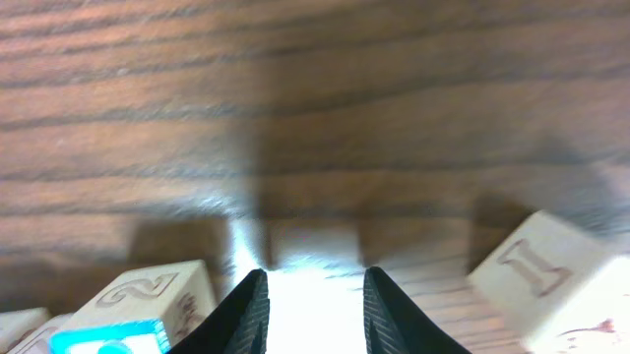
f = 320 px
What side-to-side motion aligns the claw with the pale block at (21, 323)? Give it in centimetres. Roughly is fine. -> The arm's lateral step to align the jaws with the pale block at (21, 323) is 10 centimetres left.
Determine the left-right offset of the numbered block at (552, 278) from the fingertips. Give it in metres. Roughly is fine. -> The left-right offset of the numbered block at (552, 278) with respect to the end effector is 0.06 metres right.
